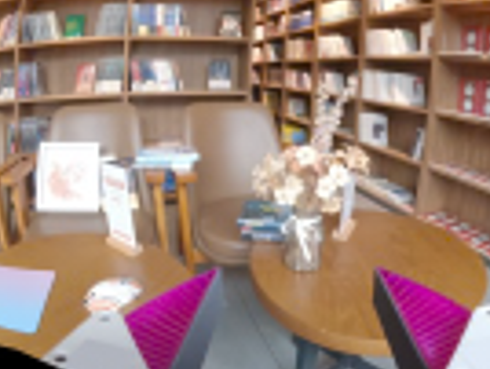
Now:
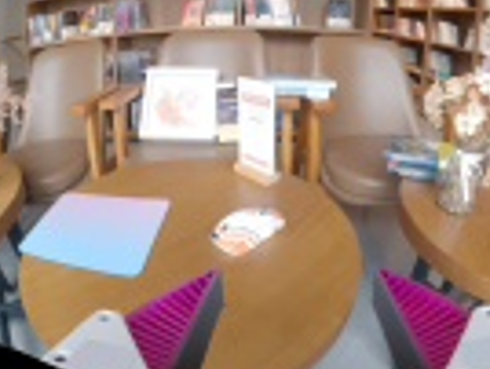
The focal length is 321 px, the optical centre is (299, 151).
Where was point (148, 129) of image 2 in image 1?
[43, 202]
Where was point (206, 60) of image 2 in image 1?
[90, 134]
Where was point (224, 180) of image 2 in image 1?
[98, 253]
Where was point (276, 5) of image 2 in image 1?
[159, 71]
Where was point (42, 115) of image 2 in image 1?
out of view
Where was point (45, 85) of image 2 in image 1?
out of view
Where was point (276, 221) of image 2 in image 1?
[134, 289]
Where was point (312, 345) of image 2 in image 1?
out of view
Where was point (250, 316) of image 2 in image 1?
hidden
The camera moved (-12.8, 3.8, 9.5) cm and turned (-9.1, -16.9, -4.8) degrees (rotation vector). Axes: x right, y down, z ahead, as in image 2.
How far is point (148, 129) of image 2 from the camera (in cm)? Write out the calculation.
Same point in image 1: (43, 202)
Lens distortion: too large to triangulate
Depth by eye ≈ 108.5 cm
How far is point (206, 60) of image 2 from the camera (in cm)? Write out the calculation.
Same point in image 1: (90, 134)
Lens distortion: too large to triangulate
Depth by eye ≈ 120.4 cm
